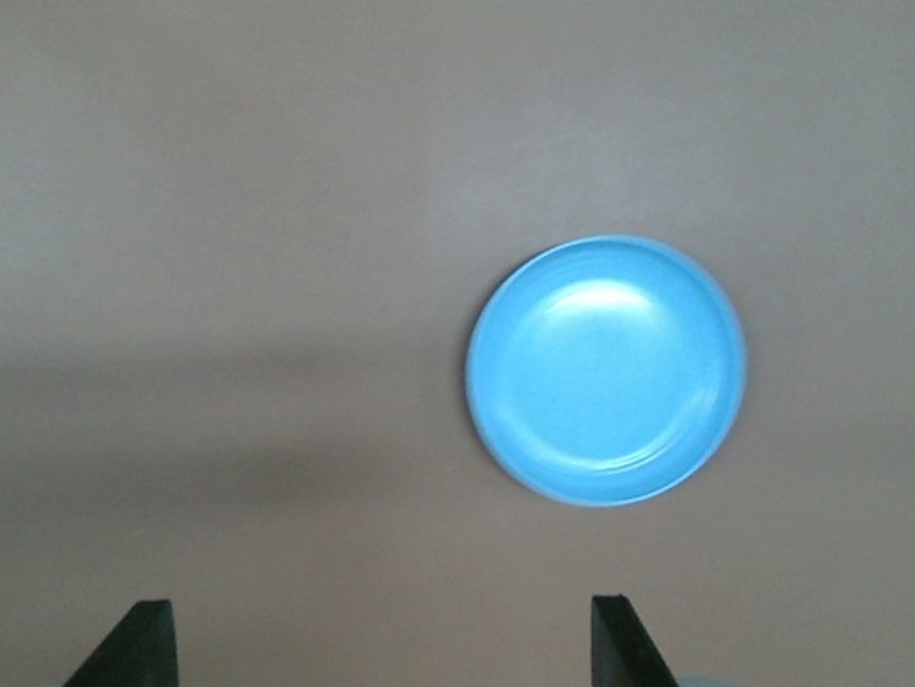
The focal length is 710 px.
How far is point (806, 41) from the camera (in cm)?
49.7
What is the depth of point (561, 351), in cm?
52.5
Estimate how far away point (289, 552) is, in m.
0.551
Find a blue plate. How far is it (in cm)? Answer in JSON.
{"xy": [607, 348], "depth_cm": 52.5}
